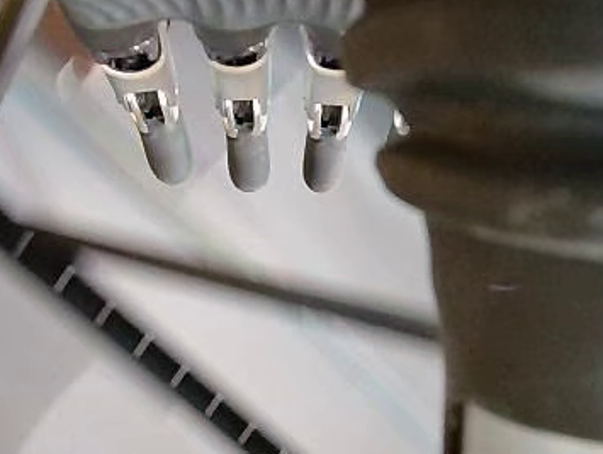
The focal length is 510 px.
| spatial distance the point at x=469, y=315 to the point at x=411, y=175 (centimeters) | 2.0 |
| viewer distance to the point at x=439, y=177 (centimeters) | 6.2 |
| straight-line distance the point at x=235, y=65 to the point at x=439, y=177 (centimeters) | 11.5 |
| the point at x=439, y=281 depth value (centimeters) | 7.3 |
